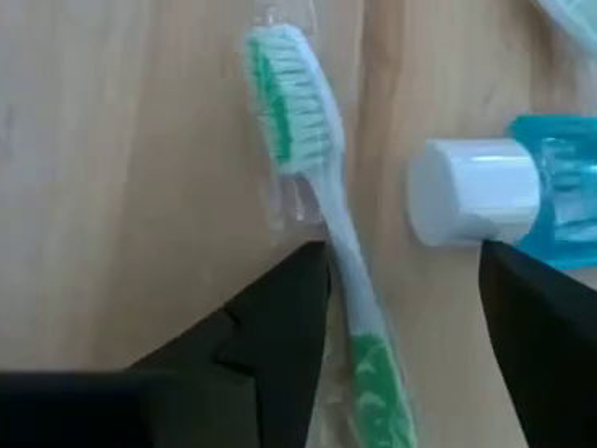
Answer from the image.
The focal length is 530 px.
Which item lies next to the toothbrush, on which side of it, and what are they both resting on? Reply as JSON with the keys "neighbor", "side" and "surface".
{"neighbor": "blue container with a white cap", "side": "right", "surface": "light wooden surface"}

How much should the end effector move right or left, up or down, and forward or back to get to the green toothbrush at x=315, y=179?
1.7cm to the left, 2.0cm up and 0.6cm back.

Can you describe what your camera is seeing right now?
I'm looking down at a light wooden surface with a green and white toothbrush lying between my two dark gripper fingers, with some clear plastic around it. To the right is a clear blue container with a white cap, and part of another light blue object shows in the top right corner.

